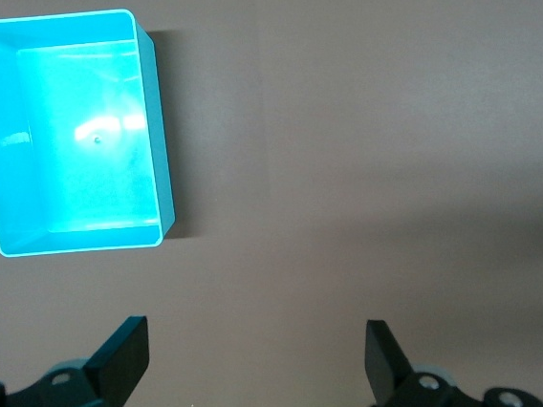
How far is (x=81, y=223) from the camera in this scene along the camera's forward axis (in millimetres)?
634

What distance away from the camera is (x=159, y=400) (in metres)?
0.684

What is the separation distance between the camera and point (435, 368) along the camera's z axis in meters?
0.662

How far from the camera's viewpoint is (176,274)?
0.644 meters

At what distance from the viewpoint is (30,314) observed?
66.2cm

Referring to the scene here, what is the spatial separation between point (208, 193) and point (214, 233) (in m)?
0.069

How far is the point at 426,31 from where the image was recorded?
22.42 inches

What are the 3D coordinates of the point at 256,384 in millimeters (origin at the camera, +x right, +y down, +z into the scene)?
(-27, 330, 675)

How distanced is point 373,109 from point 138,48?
0.360 metres

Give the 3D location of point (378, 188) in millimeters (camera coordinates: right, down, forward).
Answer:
(178, -25, 611)

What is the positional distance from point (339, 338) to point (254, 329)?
0.152m

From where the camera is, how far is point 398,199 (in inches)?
24.16

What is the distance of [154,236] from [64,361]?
0.326 meters

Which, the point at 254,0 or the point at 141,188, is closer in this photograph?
the point at 254,0

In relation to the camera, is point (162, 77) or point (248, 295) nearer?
point (162, 77)

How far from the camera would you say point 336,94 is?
589mm

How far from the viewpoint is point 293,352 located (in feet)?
2.173

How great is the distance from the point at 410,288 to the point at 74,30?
66.6 cm

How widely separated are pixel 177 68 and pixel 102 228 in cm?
29.5

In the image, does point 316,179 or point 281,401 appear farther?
point 281,401

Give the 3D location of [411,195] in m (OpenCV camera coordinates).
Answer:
(0.234, -0.014, 0.612)
